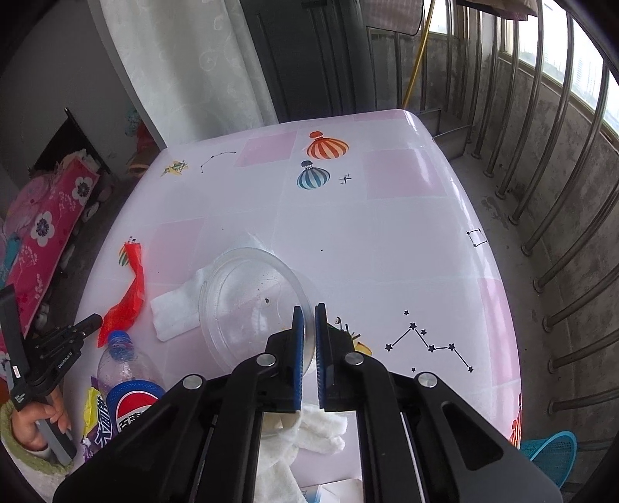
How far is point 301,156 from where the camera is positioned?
321 mm

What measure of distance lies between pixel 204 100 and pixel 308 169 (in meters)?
0.505

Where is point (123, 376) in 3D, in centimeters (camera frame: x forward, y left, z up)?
(16.5, 19.1, -12.7)

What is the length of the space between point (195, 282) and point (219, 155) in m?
0.256

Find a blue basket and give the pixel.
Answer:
[549,453]

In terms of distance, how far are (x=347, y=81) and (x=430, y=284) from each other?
0.707 m

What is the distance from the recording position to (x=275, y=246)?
238mm

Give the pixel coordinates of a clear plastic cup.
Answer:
(247, 302)

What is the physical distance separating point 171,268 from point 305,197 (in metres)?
0.181

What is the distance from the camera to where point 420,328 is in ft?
0.542

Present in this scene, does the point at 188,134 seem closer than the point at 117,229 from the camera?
No

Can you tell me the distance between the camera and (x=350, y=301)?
191 mm

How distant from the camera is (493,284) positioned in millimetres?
168

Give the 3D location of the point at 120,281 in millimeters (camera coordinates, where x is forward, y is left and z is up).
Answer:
(255, 263, -38)

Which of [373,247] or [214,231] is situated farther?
[214,231]

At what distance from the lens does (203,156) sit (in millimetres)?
390

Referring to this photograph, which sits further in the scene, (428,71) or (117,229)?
(428,71)

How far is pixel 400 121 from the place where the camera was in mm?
339

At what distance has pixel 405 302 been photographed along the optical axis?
0.590 ft
